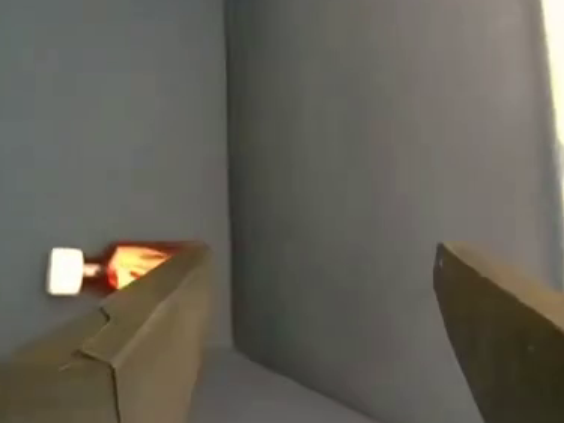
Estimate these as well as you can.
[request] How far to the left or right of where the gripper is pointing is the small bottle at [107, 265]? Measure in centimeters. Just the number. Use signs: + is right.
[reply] -13.2
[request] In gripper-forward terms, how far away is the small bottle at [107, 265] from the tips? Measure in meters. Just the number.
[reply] 0.207
